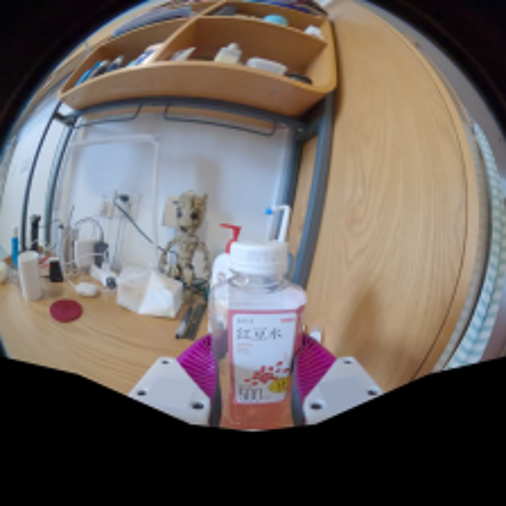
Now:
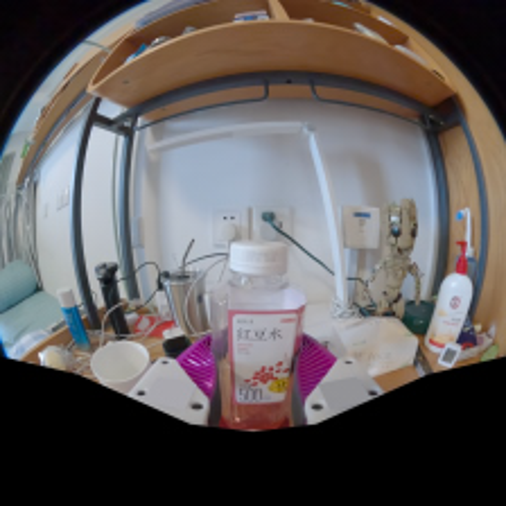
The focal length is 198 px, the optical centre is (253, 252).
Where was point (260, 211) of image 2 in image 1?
[120, 193]
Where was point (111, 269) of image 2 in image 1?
[37, 219]
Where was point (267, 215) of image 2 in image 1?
[123, 197]
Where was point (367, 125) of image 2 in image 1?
[221, 135]
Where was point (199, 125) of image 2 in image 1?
[108, 128]
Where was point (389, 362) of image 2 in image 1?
[153, 306]
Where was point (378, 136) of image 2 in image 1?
[228, 145]
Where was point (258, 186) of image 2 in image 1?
[124, 176]
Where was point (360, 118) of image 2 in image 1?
[217, 129]
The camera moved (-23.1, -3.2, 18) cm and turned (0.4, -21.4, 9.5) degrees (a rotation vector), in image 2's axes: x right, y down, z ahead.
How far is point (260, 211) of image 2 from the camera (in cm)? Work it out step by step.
In image 1: (120, 193)
Lens distortion: too large to triangulate
Depth by eye ≈ 40.9 cm
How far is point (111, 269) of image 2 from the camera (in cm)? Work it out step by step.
In image 1: (37, 219)
Lens distortion: too large to triangulate
Depth by eye ≈ 28.9 cm
